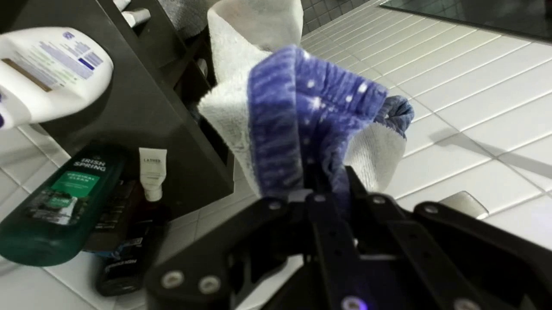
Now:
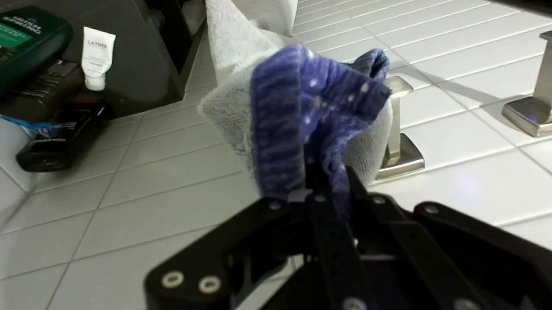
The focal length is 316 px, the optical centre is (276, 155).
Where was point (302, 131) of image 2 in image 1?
moved
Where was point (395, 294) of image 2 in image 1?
on the gripper
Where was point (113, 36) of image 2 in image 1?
[165, 151]
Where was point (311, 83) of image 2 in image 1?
moved
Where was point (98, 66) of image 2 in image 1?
[154, 179]
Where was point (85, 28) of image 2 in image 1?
[140, 149]
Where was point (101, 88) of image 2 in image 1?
[160, 197]
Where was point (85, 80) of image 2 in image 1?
[145, 194]
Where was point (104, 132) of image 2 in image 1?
[166, 237]
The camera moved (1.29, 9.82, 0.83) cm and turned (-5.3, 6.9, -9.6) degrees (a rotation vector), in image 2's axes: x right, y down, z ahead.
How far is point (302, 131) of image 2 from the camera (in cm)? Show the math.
Match in image 1: it moved, so can't triangulate
Depth ≈ 14.5 cm
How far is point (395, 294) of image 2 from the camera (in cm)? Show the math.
Match in image 1: it moves with the camera, so can't triangulate
Depth ≈ 8.3 cm
